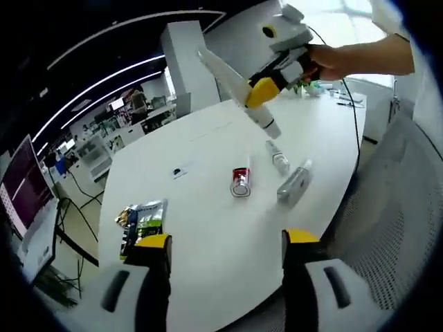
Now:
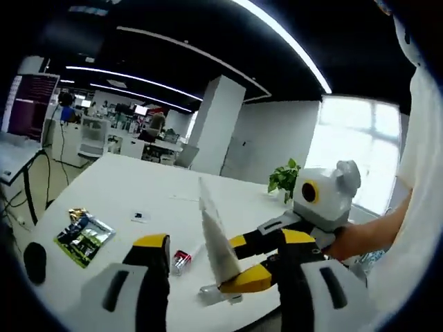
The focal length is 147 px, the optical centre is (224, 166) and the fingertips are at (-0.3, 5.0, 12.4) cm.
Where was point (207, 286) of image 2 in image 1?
[281, 185]
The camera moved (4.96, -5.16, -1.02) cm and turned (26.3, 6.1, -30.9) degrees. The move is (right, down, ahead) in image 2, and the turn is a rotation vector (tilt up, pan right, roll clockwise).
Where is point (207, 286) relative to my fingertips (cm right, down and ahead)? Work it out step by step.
In image 1: (281, 185)
Lens distortion: too large to triangulate
Estimated depth ≈ 21.2 cm
Right of the camera ≈ -3.3 cm
Down from the camera ≈ 23.2 cm
From the fingertips = (right, down, depth) - fingertips = (-3.3, 23.2, 21.2) - (-0.3, 5.0, 12.4) = (-3.0, 18.2, 8.8) cm
Would closing now pinch that exact spot? no
